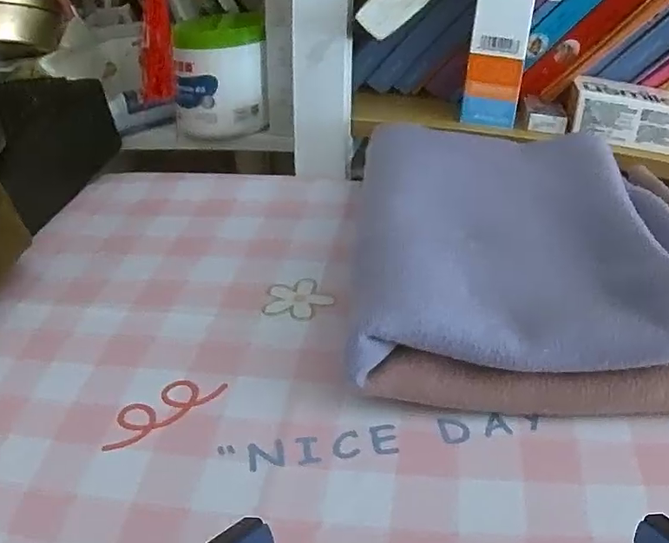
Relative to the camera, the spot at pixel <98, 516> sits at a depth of 236 millimetres.
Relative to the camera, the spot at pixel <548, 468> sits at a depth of 249 millimetres.
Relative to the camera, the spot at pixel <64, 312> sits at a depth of 356 millimetres.
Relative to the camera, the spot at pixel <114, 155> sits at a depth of 572 millimetres.
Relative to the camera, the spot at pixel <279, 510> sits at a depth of 238 millimetres.
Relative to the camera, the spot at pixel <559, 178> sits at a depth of 358 millimetres.
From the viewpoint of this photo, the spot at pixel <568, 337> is 257 millimetres away.
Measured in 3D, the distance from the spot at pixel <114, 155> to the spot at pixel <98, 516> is 407 millimetres.
